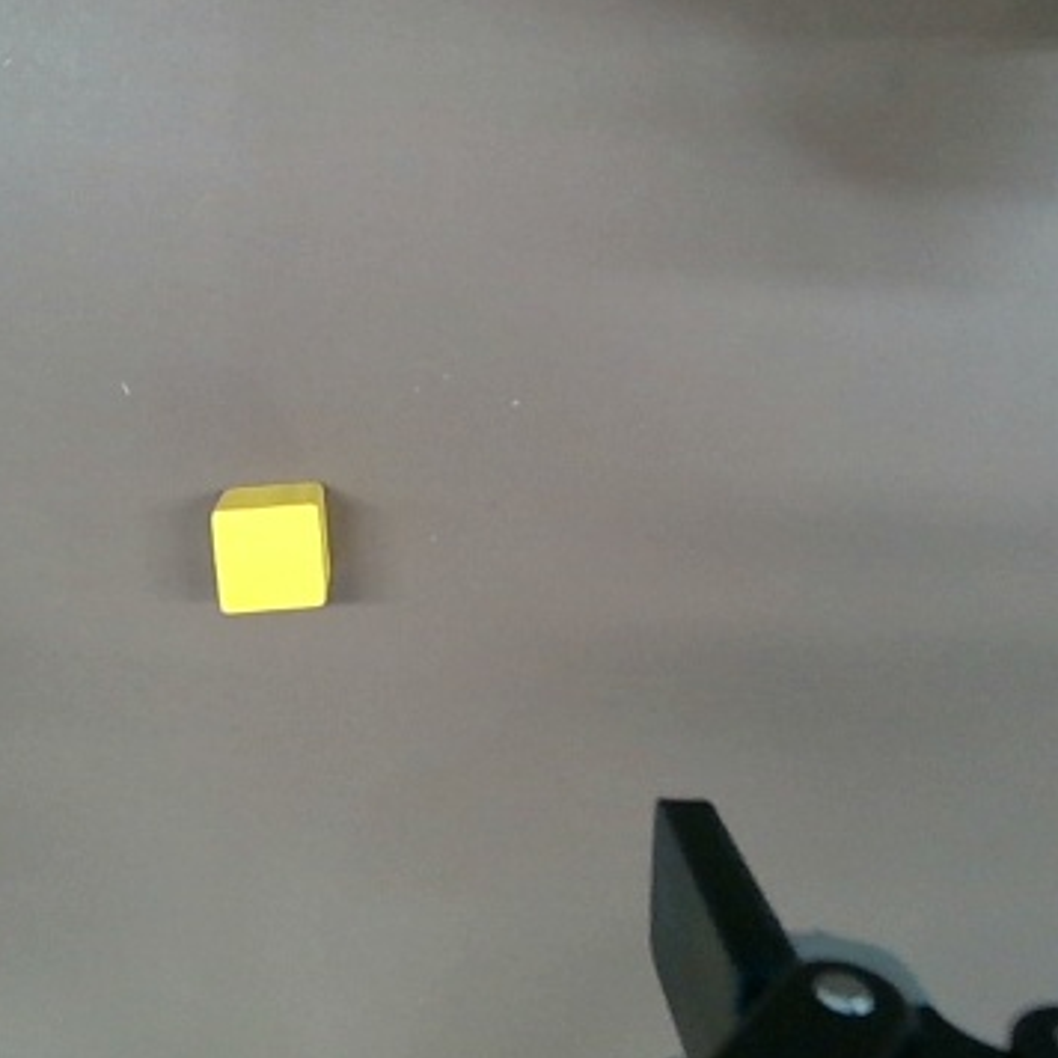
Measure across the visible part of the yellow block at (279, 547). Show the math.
Real size ≈ 5.0 cm
Edges: (216, 552), (325, 544)
Size in the image = √((325 - 216)² + (552 - 544)²) = 109 px
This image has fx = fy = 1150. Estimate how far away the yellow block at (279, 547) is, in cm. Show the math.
Distance = focal length · real size / size in the image = 1150 · 5.0 / 109 = 52.8 cm
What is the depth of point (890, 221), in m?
0.55
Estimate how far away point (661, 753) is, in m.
0.59
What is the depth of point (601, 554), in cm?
57.7
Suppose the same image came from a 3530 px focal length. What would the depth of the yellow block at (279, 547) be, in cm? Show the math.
Distance = focal length · real size / size in the image = 3530 · 5.0 / 109 = 161.9 cm
